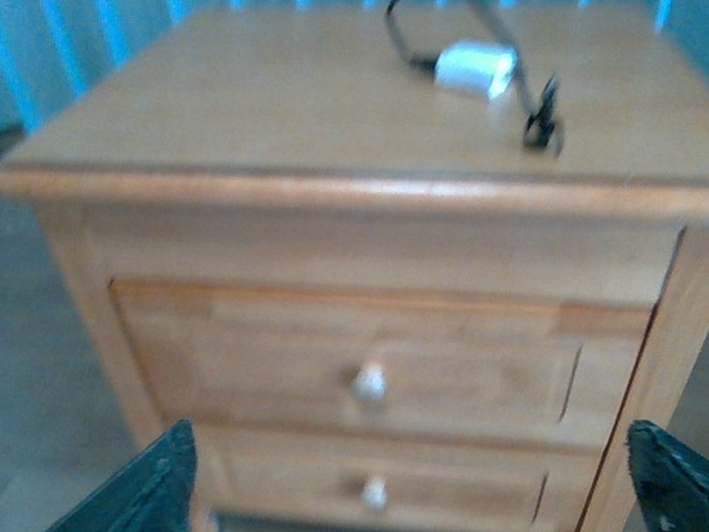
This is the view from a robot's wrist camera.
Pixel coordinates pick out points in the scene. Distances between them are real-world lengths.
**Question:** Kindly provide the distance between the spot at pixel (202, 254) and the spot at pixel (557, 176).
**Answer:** 23.0 centimetres

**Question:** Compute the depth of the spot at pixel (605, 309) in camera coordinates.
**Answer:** 39.2 centimetres

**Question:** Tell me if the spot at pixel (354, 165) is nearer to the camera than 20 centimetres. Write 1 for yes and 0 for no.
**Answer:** 0

